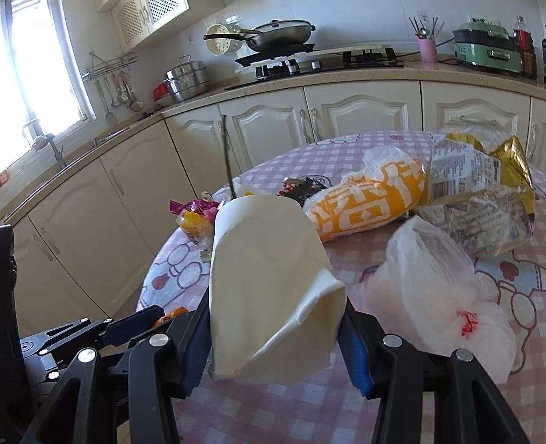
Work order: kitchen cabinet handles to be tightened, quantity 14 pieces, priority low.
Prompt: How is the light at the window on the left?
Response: Very bright and overexposed

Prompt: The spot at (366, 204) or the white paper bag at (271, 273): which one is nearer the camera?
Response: The white paper bag

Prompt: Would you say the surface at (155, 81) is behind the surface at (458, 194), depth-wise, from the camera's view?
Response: Yes

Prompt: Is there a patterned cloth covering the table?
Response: Yes, there is.

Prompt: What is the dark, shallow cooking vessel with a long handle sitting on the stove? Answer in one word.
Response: Pan

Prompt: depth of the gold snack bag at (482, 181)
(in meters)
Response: 0.170 metres

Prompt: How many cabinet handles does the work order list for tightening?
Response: 14 pieces

